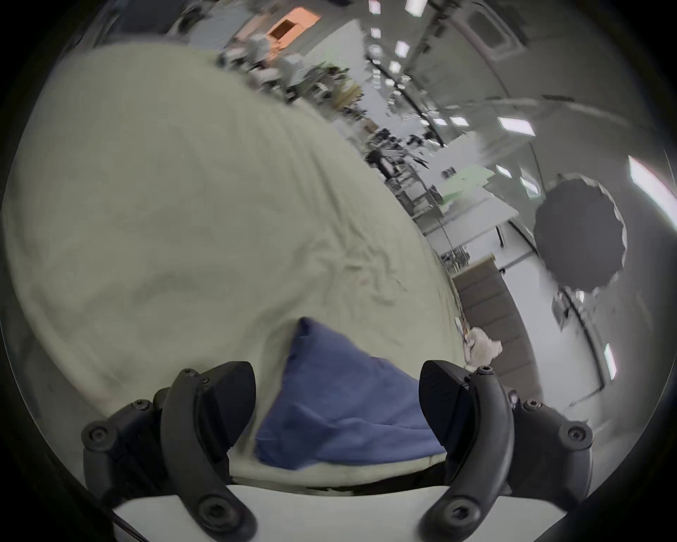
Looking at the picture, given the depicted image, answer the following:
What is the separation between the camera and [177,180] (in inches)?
5.43

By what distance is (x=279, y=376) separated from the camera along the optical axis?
14.3 cm

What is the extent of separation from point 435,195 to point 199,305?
4241 mm

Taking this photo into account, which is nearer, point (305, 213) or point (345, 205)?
point (305, 213)

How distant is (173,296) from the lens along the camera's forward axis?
0.10m

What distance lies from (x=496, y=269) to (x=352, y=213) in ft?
4.16

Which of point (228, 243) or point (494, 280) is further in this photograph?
point (494, 280)

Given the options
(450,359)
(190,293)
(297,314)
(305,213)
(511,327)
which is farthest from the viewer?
(511,327)

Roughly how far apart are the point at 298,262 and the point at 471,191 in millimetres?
4662

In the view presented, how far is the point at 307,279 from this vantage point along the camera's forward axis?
22.2 centimetres

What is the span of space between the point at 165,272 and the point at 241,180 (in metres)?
0.15

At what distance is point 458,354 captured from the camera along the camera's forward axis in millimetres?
666

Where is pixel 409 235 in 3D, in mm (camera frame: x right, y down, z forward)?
(296, -150, 804)

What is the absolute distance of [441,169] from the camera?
16.444 feet

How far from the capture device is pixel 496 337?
2.811ft

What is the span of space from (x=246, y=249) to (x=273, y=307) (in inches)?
2.35

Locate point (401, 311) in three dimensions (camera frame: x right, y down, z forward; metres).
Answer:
(0.126, 0.081, 0.387)

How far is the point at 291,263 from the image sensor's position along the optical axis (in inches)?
8.35

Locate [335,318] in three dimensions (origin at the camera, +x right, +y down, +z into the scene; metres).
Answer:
(-0.004, 0.054, 0.229)

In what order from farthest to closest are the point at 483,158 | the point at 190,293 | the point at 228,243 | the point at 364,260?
the point at 483,158 → the point at 364,260 → the point at 228,243 → the point at 190,293

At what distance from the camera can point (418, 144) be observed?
10.755ft

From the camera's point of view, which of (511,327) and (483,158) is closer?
(511,327)

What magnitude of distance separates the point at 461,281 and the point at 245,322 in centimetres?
149.4
